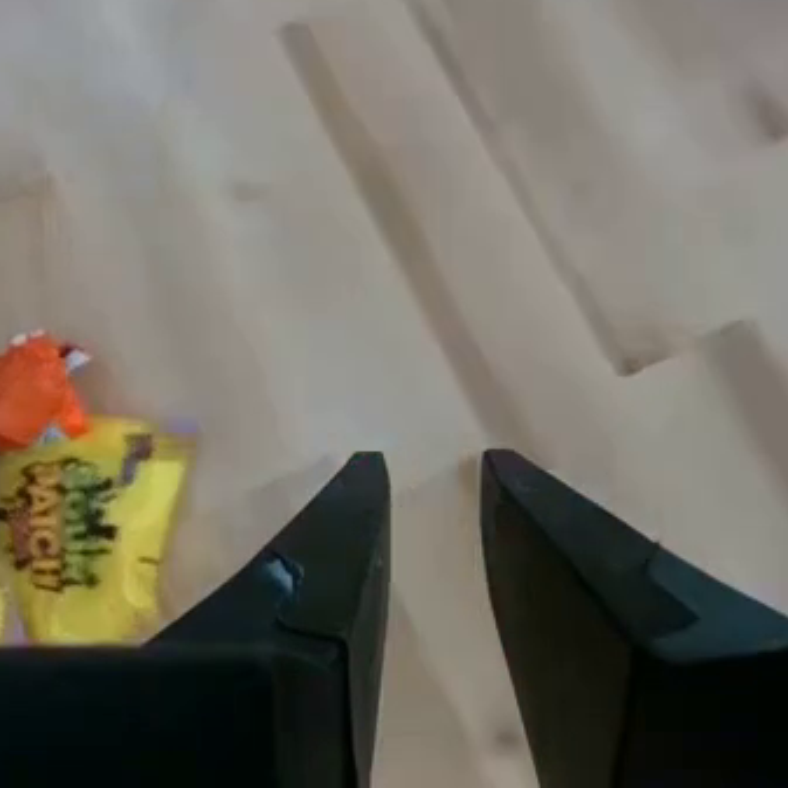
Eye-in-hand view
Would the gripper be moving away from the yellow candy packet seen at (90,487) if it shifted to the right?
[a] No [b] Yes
b

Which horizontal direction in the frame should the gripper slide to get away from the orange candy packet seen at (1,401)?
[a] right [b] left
a

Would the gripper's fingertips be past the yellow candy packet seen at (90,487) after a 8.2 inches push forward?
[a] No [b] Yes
b

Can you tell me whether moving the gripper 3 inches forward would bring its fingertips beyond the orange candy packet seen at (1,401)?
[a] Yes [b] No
b

